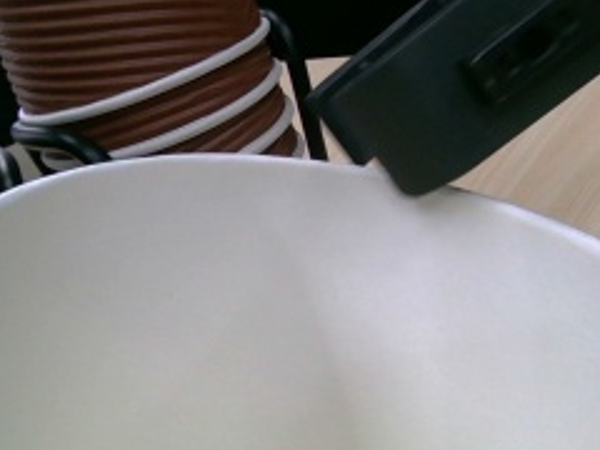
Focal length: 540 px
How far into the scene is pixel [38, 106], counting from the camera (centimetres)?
15.2 cm

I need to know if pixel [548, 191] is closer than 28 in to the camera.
Yes

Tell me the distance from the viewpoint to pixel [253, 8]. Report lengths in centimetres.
17.0 cm

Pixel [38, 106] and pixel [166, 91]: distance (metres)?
0.041 m

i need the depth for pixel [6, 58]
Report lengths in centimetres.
15.4 cm

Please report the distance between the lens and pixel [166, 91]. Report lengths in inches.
5.8 in

